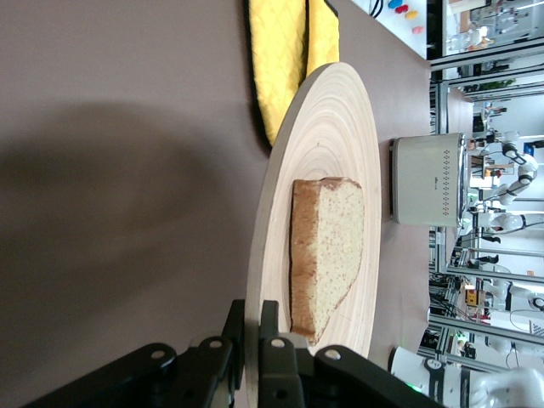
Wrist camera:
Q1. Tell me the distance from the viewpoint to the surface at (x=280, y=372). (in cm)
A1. 9.8 centimeters.

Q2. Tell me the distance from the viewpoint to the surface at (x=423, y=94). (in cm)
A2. 125.5 centimeters.

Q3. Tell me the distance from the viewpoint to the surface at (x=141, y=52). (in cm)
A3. 26.8 centimeters.

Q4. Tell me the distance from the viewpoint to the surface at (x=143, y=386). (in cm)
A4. 10.2 centimeters.

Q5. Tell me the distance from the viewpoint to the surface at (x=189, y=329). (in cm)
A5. 32.3 centimeters.

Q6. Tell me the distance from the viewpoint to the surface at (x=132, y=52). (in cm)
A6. 26.0 centimeters.

